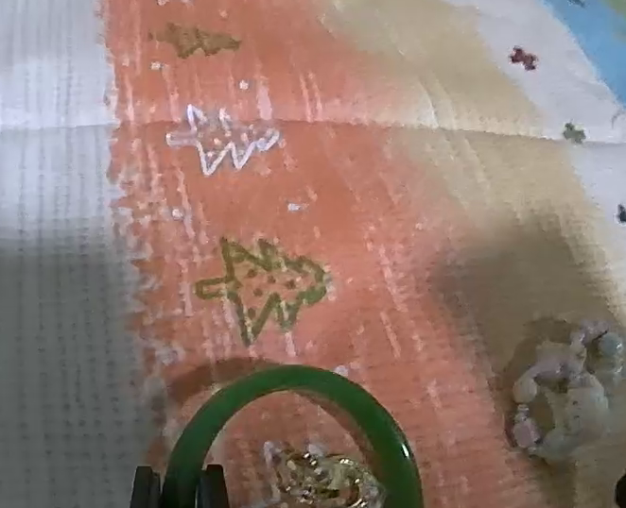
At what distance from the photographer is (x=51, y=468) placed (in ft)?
0.427

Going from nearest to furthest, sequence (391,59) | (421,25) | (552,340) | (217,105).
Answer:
(552,340), (217,105), (391,59), (421,25)

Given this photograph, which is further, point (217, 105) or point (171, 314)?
point (217, 105)

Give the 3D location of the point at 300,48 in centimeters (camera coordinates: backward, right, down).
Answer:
(-27.0, -0.2, -9.9)

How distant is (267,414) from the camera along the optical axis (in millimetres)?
157

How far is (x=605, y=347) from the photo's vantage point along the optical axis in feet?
0.661

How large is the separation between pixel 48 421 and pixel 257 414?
0.058 meters

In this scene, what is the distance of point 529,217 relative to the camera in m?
0.238

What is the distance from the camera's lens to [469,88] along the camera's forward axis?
0.286 metres

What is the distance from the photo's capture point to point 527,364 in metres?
0.193

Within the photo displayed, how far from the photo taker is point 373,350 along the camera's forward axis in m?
0.179

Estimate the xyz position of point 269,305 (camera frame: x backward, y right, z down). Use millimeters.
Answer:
(-177, -13, 16)

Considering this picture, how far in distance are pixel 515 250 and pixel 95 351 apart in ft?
0.531

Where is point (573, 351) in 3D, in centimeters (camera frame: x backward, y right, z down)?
(-19.2, 9.5, 3.1)

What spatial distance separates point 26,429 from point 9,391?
0.50 inches

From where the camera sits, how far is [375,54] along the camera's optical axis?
0.930 feet

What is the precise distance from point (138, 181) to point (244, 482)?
0.356ft

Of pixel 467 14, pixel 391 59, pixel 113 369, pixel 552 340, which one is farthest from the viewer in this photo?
pixel 467 14

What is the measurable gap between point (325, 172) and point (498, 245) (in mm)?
73

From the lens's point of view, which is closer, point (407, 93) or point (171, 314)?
point (171, 314)

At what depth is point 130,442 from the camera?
5.55 inches

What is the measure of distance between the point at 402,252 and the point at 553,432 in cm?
8.1

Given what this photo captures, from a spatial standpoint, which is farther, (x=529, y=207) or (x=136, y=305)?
(x=529, y=207)
